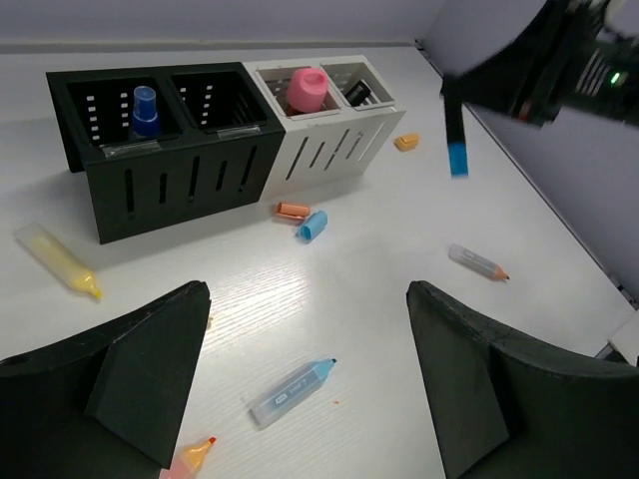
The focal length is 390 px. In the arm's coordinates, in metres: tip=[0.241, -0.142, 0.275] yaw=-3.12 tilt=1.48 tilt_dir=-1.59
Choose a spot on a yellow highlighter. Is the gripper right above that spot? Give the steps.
Yellow highlighter: at (41, 243)
Where the gripper would land: (217, 414)
Gap right in the picture: about -0.189 m
Gap up in the picture: about 0.140 m
Picture right, in the arm's axes = (cos(yaw), sin(yaw)) = (cos(-3.12), sin(-3.12)) = (-1.000, -0.022)
Picture up, in the arm's axes = (-sin(yaw), cos(yaw)) = (0.022, -1.000)
Move = gap right * picture right + gap up * picture up = -0.189 * (-1.000, -0.022) + 0.140 * (0.022, -1.000) = (0.192, -0.136) m
New position = tip + move = (0.241, -0.142) + (0.192, -0.136) = (0.433, -0.278) m
Length of the move = sqrt(0.192^2 + (-0.136)^2) = 0.235 m
Lined up (within 0.02 m)? 0.235 >= 0.02, so no
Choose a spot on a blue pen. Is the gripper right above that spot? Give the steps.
Blue pen: at (305, 379)
Where the gripper would land: (217, 414)
Gap right in the picture: about 0.081 m
Gap up in the picture: about 0.035 m
Picture right, in the arm's axes = (cos(yaw), sin(yaw)) = (cos(-3.12), sin(-3.12)) = (-1.000, -0.022)
Picture up, in the arm's axes = (-sin(yaw), cos(yaw)) = (0.022, -1.000)
Move = gap right * picture right + gap up * picture up = 0.081 * (-1.000, -0.022) + 0.035 * (0.022, -1.000) = (-0.080, -0.037) m
New position = tip + move = (0.241, -0.142) + (-0.080, -0.037) = (0.161, -0.179) m
Length of the move = sqrt((-0.080)^2 + (-0.037)^2) = 0.088 m
Lined up (within 0.02 m)? 0.088 >= 0.02, so no
